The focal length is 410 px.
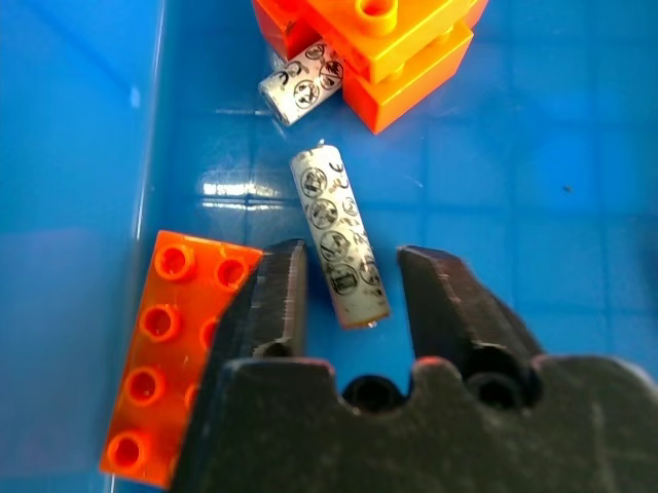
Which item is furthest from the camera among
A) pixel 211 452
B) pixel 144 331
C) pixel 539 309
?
pixel 539 309

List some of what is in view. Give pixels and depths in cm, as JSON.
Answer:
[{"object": "grey-silver battery", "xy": [338, 253], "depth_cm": 10.6}]

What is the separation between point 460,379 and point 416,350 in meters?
0.039

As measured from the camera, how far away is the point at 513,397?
0.061m

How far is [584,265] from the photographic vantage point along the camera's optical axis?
120 mm

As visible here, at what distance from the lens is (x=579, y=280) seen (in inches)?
4.71

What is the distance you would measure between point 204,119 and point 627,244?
0.440 feet

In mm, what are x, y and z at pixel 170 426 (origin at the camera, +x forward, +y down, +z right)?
(89, 40, -34)

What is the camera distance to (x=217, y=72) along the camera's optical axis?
126 millimetres

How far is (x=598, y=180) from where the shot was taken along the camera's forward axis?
0.124 meters

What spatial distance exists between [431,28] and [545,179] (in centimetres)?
6.1

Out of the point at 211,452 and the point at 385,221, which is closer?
the point at 211,452

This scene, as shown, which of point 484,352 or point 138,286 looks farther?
point 138,286

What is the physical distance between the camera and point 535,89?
129 millimetres

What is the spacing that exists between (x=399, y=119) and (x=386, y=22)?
1.75 inches

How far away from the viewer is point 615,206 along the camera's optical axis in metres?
0.123

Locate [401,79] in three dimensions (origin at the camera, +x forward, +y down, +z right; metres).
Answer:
(0.107, -0.044, 0.020)

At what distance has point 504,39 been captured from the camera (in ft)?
0.431
